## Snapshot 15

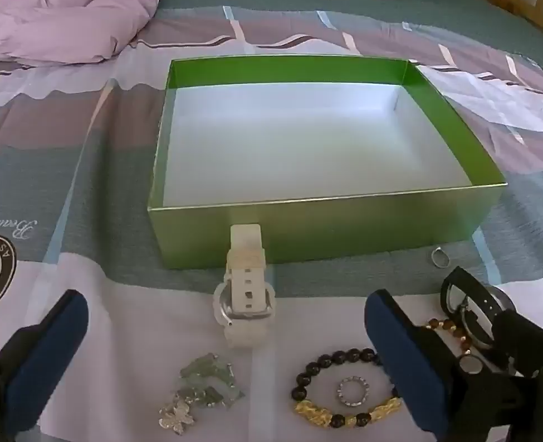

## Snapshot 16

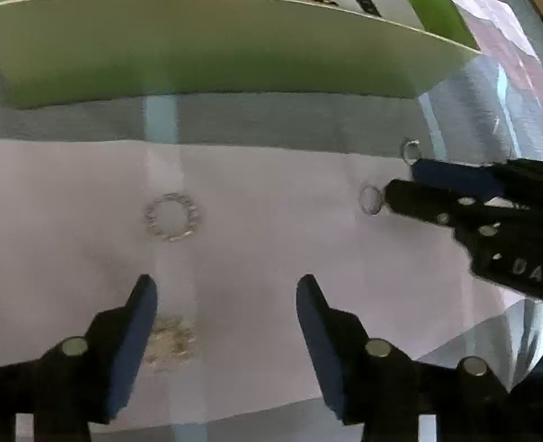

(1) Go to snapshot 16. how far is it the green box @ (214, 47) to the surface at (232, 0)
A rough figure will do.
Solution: Looks like 29 mm.
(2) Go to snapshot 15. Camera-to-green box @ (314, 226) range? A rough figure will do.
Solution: Somewhere near 229 mm.
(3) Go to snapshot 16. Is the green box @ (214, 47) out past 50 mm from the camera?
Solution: Yes.
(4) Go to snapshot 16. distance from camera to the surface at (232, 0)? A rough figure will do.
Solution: Depth: 104 mm.
